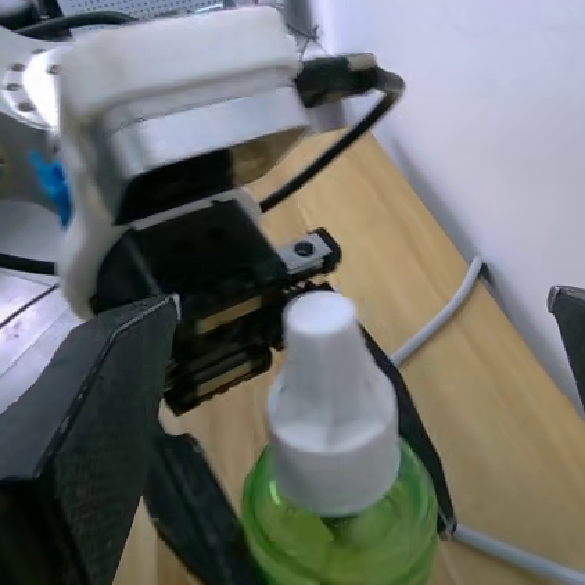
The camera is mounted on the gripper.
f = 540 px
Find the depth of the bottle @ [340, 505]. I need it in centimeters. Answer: 10.6 cm
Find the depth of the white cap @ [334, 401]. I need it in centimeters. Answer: 9.9 cm
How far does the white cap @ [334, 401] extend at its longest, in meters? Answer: 0.044 m
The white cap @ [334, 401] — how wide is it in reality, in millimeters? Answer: 25 mm
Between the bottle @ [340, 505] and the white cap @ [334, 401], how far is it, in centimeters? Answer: 2.3 cm
